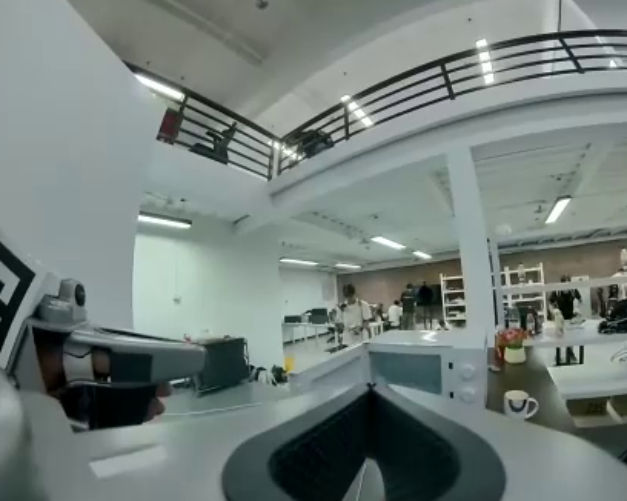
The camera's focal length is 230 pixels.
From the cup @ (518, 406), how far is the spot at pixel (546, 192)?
around 3.61 metres
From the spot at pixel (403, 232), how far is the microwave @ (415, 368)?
around 4.42 metres
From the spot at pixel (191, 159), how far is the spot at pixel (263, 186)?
around 0.97 metres
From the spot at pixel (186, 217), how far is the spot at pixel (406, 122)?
around 3.28 metres
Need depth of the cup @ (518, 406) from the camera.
around 0.38 metres
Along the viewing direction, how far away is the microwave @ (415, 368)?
around 0.70 metres
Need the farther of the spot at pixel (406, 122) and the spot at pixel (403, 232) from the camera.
the spot at pixel (403, 232)
